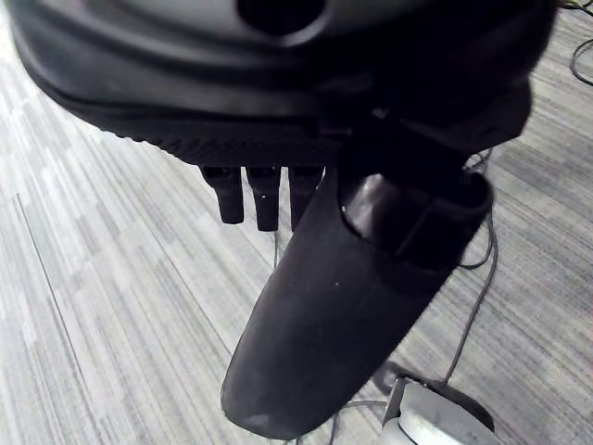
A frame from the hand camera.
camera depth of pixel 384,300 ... 6.0 cm
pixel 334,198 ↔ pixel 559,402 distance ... 61.6 cm
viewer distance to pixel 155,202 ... 82.4 cm
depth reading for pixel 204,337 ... 63.7 cm
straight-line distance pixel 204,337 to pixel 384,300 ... 66.9 cm
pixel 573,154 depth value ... 59.0 cm
